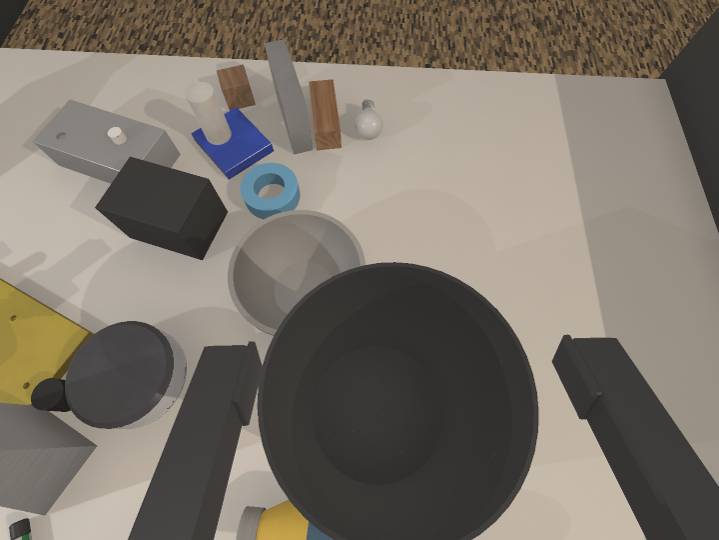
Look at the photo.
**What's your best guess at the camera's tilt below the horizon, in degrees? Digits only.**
67

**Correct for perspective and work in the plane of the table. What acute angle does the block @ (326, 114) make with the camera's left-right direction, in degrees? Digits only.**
82

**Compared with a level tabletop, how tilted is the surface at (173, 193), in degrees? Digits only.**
0

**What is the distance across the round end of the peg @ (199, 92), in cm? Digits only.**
2.8

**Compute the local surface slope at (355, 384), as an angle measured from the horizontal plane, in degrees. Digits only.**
0

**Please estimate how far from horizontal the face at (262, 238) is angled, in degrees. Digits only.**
76

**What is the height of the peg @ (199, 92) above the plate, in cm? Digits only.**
5.9

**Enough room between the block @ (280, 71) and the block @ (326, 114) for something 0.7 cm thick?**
no

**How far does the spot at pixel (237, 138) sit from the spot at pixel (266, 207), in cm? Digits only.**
10.2

